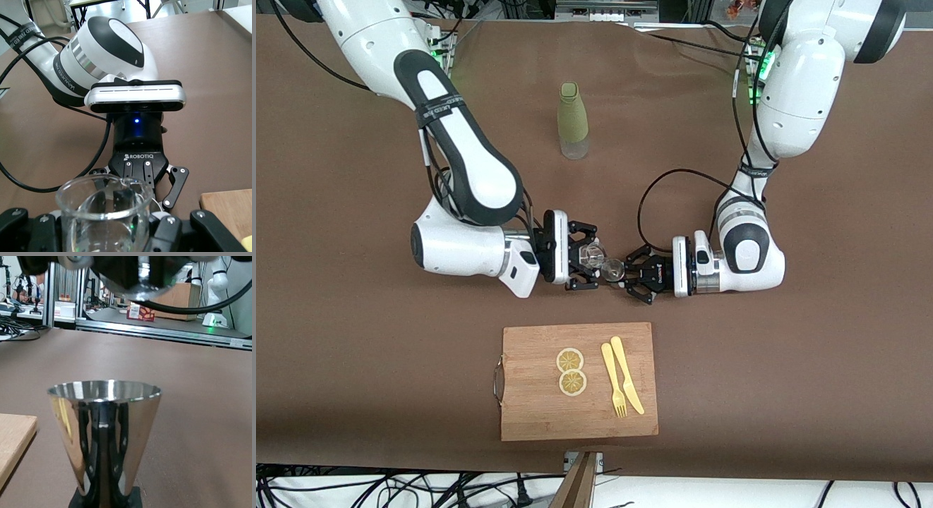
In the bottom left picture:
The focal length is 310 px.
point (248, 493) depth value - 30.9 centimeters.
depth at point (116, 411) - 10.9 centimeters.
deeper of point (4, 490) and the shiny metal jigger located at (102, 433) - Point (4, 490).
